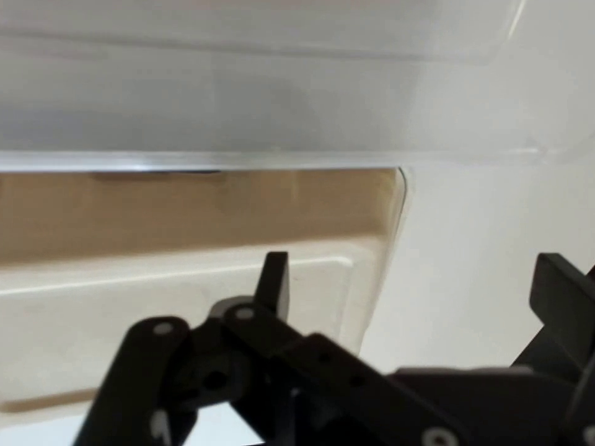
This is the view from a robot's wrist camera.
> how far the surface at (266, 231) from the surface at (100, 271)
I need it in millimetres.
Estimated: 62 mm.
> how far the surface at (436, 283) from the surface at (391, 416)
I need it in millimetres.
Estimated: 314 mm.
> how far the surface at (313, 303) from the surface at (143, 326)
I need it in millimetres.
Estimated: 115 mm.
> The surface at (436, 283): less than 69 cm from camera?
Yes
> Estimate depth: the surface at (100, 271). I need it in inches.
It's roughly 6.6 in from the lens.
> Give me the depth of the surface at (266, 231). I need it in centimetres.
It's 18.4 cm away.
